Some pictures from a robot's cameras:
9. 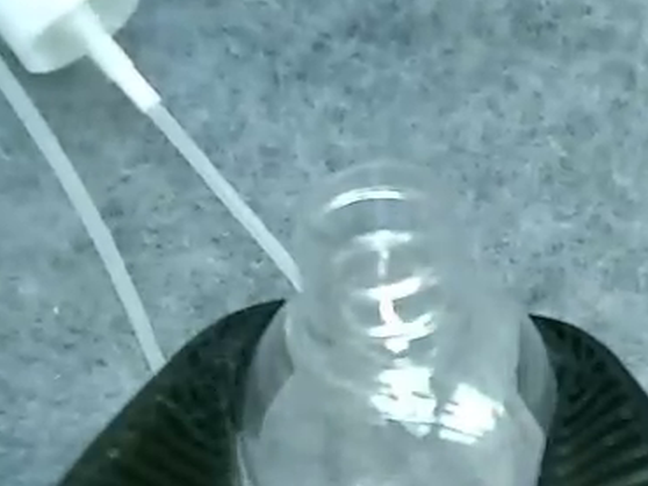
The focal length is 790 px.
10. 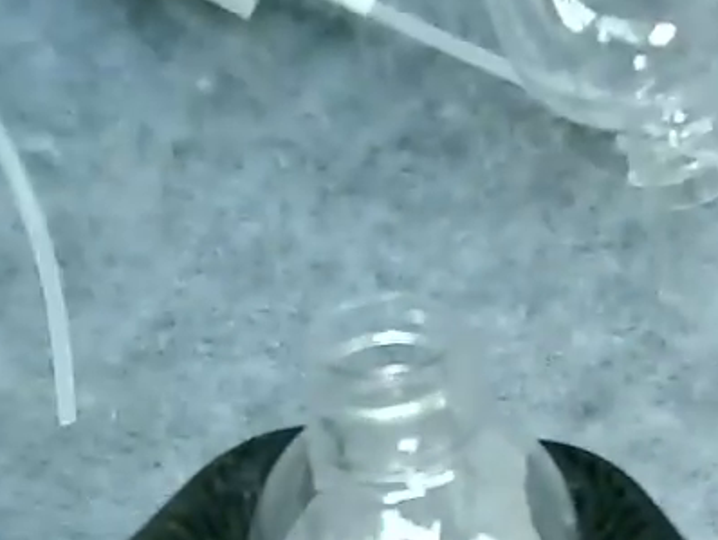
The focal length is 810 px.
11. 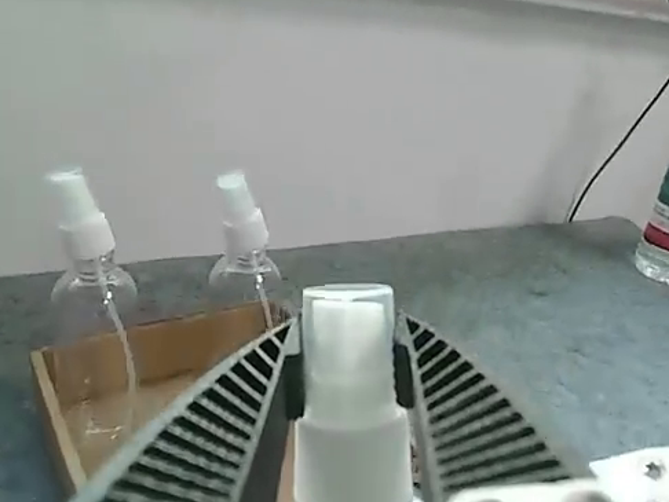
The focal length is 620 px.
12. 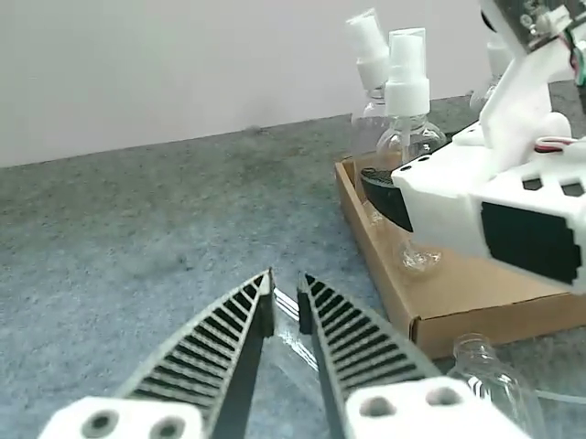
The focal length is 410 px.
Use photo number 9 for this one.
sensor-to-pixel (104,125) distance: 160 millimetres
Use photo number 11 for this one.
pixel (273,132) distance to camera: 512 millimetres
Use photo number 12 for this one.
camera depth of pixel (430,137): 227 millimetres
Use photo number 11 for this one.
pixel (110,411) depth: 344 millimetres
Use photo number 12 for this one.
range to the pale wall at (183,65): 418 millimetres
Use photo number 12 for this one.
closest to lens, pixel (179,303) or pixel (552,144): pixel (552,144)
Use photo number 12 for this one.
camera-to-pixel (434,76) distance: 441 millimetres
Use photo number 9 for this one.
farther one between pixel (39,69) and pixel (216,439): pixel (39,69)
